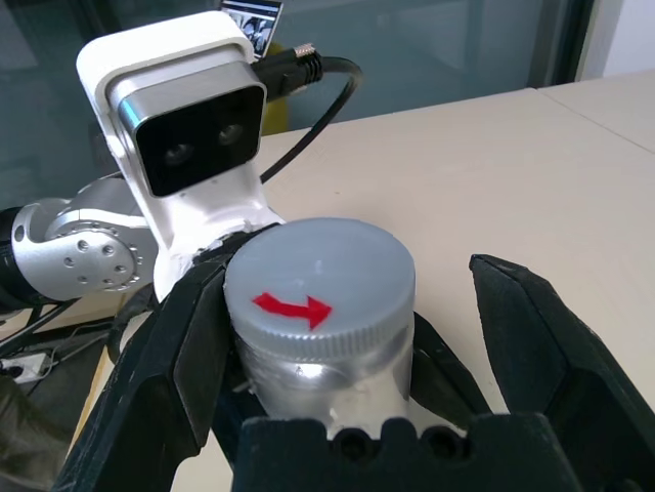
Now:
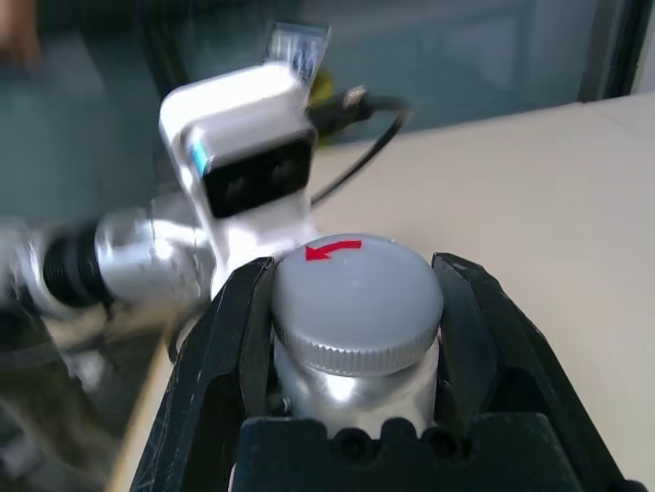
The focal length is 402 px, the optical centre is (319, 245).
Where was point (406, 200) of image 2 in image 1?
[359, 181]
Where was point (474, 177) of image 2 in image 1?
[427, 158]
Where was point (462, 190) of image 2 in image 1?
[414, 171]
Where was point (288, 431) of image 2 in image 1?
on the gripper
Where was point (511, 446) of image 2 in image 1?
on the gripper
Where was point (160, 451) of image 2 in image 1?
on the gripper
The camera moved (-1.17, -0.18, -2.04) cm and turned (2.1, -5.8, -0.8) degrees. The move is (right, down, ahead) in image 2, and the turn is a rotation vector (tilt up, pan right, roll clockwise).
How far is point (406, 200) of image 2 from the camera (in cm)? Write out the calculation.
Match in image 1: (359, 181)
Lens distortion: small
Without the rotation = (359, 181) rotated by (-2.1, 5.8, 0.8) degrees = (401, 196)
Shift in x = 401 - 406 = -5 px, too small to triangulate
Depth by eye ≈ 51.3 cm
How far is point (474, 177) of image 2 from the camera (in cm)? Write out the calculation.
Match in image 1: (427, 158)
Lens distortion: small
Without the rotation = (427, 158) rotated by (-2.1, 5.8, 0.8) degrees = (472, 173)
Shift in y = 173 - 177 = -4 px, too small to triangulate
Depth by eye ≈ 52.8 cm
